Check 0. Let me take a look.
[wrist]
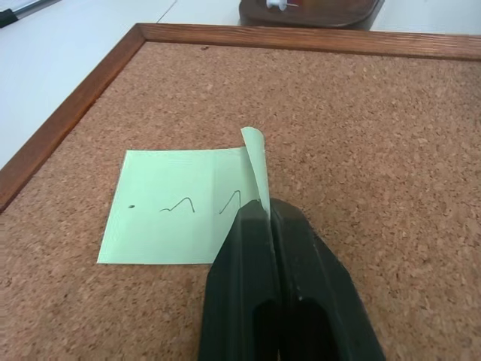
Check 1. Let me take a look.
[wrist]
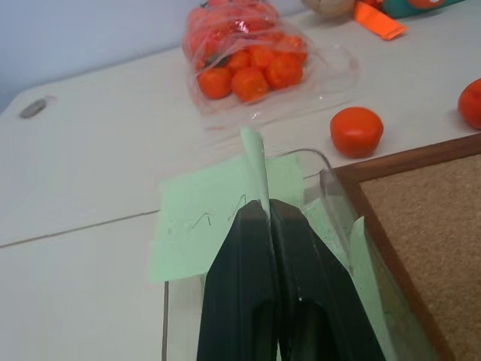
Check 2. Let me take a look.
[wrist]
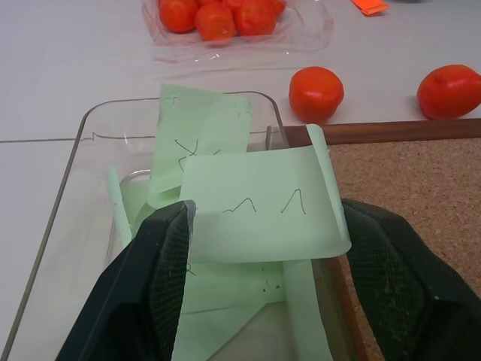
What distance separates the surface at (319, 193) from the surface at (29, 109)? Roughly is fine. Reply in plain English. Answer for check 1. Around 562 mm.
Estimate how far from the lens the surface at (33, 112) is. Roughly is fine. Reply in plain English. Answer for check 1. 522 mm or so.
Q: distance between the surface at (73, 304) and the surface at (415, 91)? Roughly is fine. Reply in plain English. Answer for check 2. I'd say 315 mm.
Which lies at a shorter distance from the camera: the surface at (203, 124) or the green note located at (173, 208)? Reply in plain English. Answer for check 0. The green note located at (173, 208) sits closer.
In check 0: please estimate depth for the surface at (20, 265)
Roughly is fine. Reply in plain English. It's about 111 mm away.
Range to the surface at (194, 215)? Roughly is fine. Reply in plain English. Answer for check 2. Its depth is about 114 mm.
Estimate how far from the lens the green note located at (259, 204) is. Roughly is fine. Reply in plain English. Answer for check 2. That's 114 mm.
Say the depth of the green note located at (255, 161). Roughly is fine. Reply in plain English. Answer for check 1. Estimated at 121 mm.
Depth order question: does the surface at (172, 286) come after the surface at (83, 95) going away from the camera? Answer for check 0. no
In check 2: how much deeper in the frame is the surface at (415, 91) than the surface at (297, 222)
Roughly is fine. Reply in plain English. It's 168 mm farther away.
